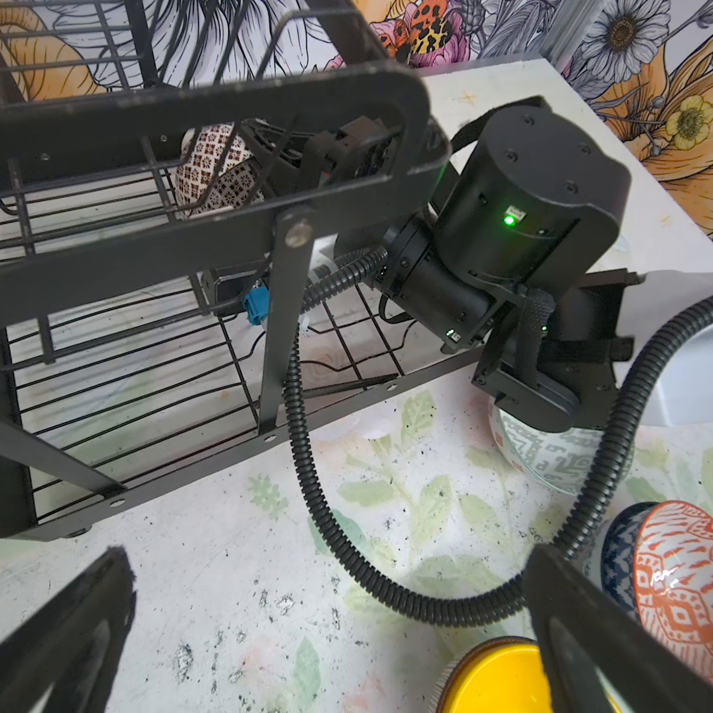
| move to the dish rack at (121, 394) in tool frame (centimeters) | left: 16.0, then down: 8.6, then forward: 20.4 |
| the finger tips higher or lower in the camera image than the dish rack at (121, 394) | lower |
